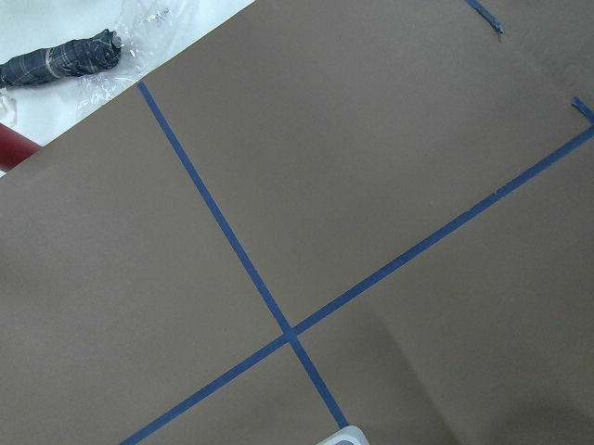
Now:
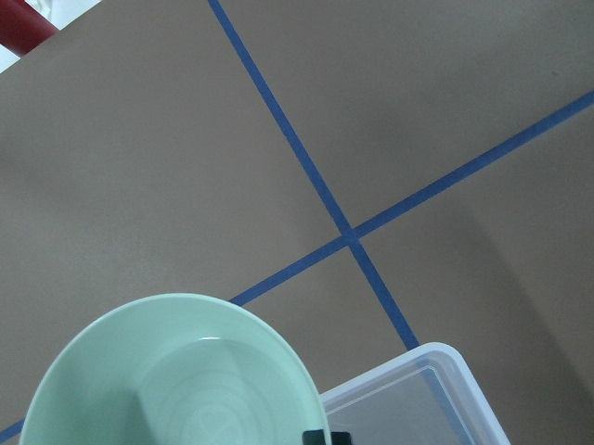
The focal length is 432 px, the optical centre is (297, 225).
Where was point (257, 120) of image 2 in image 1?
[215, 238]
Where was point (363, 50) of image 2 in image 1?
[295, 184]
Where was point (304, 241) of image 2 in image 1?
[256, 339]
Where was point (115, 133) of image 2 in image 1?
[97, 246]
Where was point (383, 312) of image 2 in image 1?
[316, 394]
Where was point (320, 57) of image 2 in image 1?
[263, 188]
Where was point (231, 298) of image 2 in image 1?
[201, 386]
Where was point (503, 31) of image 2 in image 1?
[397, 174]
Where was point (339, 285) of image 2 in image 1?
[283, 373]
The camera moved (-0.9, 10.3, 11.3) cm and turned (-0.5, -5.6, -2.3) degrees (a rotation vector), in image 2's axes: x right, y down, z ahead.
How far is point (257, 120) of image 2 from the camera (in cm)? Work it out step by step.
Same point in image 1: (215, 238)
Lens distortion: small
Corrected for the turn = (215, 238) rotated by (0.5, 5.6, 2.3) degrees = (258, 232)
Shift in y = 232 - 120 = 112 px
Pixels from centre = 232 - 225 = 7 px
Depth = (focal length · move down - pixels from centre · move ahead) / shift = (432 · 10.3 - 7 · 11.3) / 112 = (4449.6 - 79.1) / 112 = 4370.5 / 112 = 39.0 cm
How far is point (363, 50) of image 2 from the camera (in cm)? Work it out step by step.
Same point in image 1: (295, 184)
Lens distortion: small
Corrected for the turn = (295, 184) rotated by (0.5, 5.6, 2.3) degrees = (339, 181)
Shift in y = 181 - 50 = 131 px
Pixels from centre = 181 - 225 = -44 px
Depth = (focal length · move down - pixels from centre · move ahead) / shift = (432 · 10.3 - (-44) · 11.3) / 131 = (4449.6 - (-497.2)) / 131 = 4946.8 / 131 = 37.8 cm
